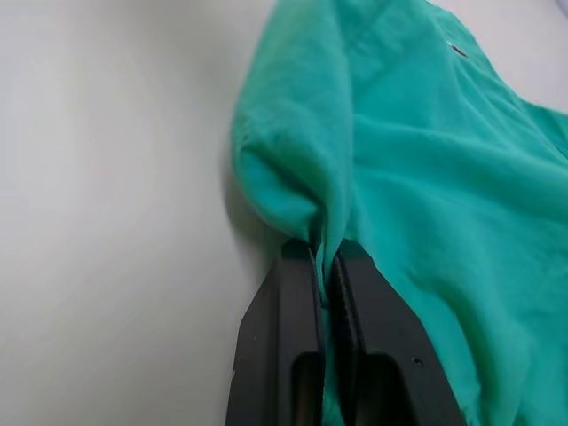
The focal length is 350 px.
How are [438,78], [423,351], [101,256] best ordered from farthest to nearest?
1. [438,78]
2. [101,256]
3. [423,351]

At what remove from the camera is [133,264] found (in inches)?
3.34

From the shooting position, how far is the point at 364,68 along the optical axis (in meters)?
0.116

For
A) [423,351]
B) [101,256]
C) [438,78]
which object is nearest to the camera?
[423,351]

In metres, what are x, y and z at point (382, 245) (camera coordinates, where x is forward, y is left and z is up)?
(0.104, -0.031, -0.010)

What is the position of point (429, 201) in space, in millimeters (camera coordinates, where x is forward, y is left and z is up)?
(110, -47, 4)

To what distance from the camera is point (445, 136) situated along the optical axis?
0.396ft

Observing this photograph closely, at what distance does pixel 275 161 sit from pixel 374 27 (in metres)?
0.066

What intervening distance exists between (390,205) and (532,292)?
0.067m

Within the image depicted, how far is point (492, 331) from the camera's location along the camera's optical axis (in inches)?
3.86

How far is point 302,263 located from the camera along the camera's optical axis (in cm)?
7.5

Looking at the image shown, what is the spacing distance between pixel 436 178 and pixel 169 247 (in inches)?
3.56

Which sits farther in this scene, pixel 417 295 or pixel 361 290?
pixel 417 295

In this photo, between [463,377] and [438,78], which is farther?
[438,78]

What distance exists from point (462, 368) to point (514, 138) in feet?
0.518

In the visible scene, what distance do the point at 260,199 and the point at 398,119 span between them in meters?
0.068

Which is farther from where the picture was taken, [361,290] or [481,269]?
[481,269]

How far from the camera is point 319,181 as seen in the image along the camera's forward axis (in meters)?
0.080

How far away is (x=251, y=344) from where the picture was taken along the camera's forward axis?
2.48 inches

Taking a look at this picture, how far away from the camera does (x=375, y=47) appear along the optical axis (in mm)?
115

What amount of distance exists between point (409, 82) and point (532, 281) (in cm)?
8.6

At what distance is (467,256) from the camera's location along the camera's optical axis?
10.4 centimetres

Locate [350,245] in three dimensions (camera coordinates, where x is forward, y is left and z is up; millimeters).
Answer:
(80, -16, -7)
